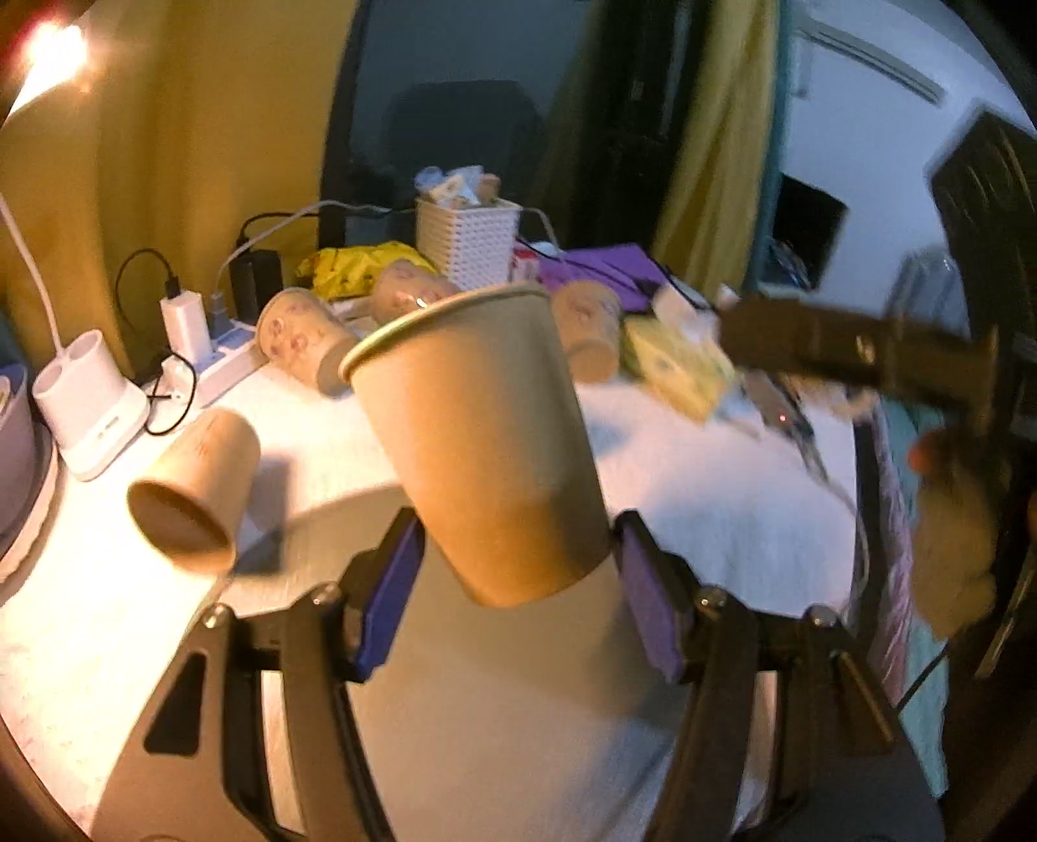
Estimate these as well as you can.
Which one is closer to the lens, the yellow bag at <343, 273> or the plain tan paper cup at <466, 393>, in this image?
the plain tan paper cup

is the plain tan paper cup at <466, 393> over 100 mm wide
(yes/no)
no

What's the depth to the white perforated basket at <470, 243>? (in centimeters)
~42.0 cm

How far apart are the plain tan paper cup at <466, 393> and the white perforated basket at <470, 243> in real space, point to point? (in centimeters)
~39.1 cm

